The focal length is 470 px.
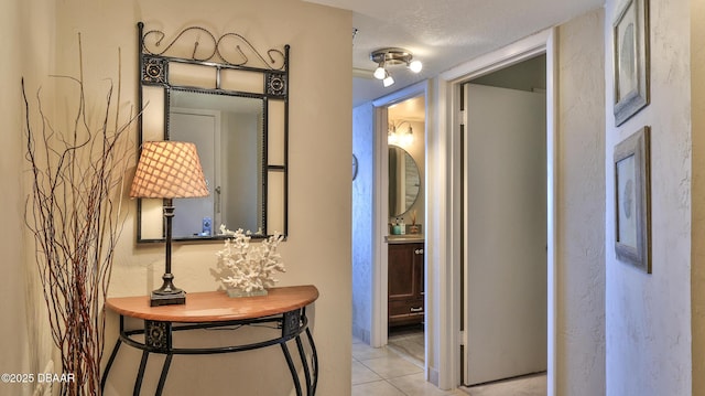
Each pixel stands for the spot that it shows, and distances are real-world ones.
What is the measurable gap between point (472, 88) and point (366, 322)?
7.52 feet

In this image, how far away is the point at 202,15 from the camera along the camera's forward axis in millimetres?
2061

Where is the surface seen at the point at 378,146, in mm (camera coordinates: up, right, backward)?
(458, 229, -4160)

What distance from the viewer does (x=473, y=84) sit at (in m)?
3.29

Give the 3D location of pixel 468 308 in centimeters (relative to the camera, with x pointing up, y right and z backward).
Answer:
(-76, 80, -326)

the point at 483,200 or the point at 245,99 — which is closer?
the point at 245,99

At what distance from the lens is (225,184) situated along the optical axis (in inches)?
82.7

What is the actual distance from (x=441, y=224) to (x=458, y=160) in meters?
0.46

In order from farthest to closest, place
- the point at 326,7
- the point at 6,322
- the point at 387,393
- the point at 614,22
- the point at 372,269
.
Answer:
the point at 372,269 > the point at 387,393 > the point at 326,7 > the point at 614,22 > the point at 6,322

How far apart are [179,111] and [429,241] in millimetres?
1986

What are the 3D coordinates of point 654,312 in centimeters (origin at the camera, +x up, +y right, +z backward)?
(-34, 91, -141)

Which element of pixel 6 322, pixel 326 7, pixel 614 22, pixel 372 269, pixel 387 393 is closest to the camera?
pixel 6 322

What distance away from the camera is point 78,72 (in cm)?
185

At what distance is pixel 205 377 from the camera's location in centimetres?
205

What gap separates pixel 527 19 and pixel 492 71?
588mm

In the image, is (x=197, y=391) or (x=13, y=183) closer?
(x=13, y=183)

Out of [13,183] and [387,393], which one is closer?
[13,183]

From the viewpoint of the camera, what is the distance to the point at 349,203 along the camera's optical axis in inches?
93.0

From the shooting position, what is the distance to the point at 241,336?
2.12 m

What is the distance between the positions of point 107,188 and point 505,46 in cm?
224

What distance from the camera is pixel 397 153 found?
499cm

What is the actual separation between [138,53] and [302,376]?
5.29 ft

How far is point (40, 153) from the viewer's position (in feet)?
5.59
